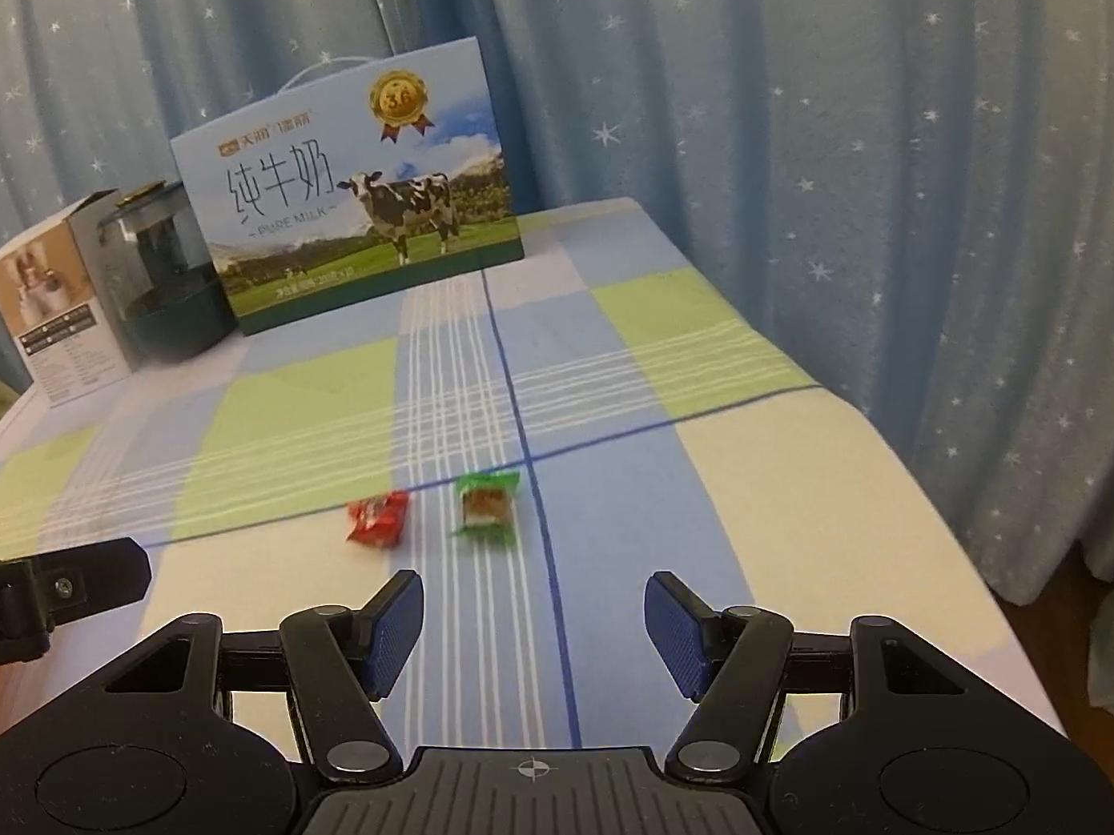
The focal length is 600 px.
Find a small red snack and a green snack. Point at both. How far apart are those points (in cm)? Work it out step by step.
Small red snack: at (380, 516), depth: about 27.0 cm
Green snack: at (487, 491), depth: about 27.8 cm
Difference across the image: about 5.0 cm
Depth difference = 27.8 - 27.0 = 0.8 cm
Distance = sqrt(difference across the image^2 + depth difference^2) = sqrt(5.0^2 + 0.8^2) = 5.1 cm
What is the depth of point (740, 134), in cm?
57.8
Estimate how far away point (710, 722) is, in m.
0.06
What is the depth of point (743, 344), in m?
0.35
